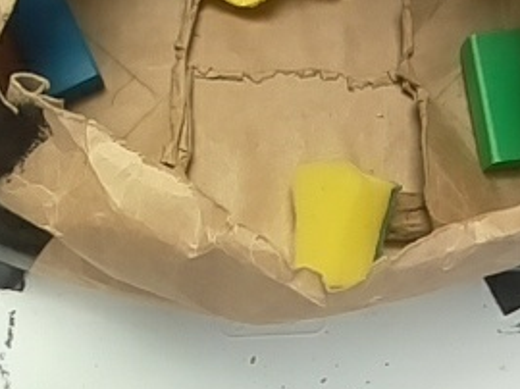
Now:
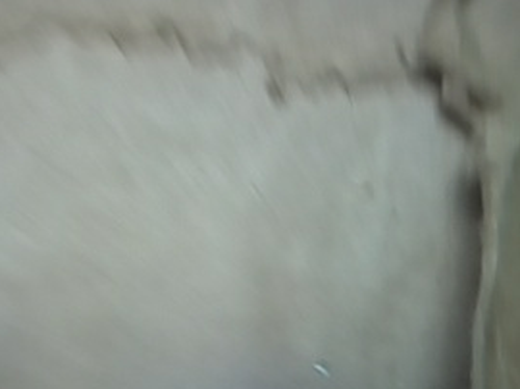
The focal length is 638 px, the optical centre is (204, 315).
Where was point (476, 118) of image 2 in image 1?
[413, 91]
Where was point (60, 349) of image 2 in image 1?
[288, 171]
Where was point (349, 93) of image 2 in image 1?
[373, 88]
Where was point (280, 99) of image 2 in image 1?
[352, 90]
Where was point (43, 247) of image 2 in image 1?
[280, 139]
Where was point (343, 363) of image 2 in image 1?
[379, 170]
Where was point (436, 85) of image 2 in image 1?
[400, 83]
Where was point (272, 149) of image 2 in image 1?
[351, 105]
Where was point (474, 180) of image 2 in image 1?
[415, 111]
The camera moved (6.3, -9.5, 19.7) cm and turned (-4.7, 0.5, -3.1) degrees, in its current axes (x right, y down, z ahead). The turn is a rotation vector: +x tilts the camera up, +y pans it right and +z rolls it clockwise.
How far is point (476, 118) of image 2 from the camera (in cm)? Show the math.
In image 1: (413, 91)
Lens distortion: too large to triangulate
Depth by eye ≈ 9.2 cm
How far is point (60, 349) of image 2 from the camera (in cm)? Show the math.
In image 1: (288, 171)
Lens distortion: small
Corrected for the turn = (288, 171) rotated by (4.7, -0.5, 3.1) degrees = (293, 120)
Shift in x = 293 - 60 = 233 px
Pixels from centre = 293 - 204 = 89 px
Depth = (focal length · move right - pixels from centre · move ahead) / shift = (638 · 6.3 - 89 · 19.7) / 233 = (4019.4 - 1753.3) / 233 = 2266.1 / 233 = 9.7 cm
